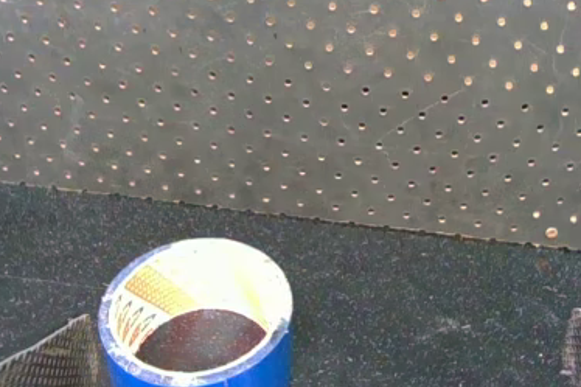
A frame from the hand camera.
Q: Suppose the planner mirrors the frame horizontally. Which side, right or left, holds the tape roll at 199,341?
A: right
Q: Moving the tape roll at 199,341 the greatest distance sideways to touch a side border, which border, left or right, would it touch?
A: right
Q: Which direction of camera yaw, left or right, would take the pegboard at 379,83 farther from the middle of the image?
A: left
Q: Rotating the image by a half turn, which half holds the pegboard at 379,83, right or left?
A: left
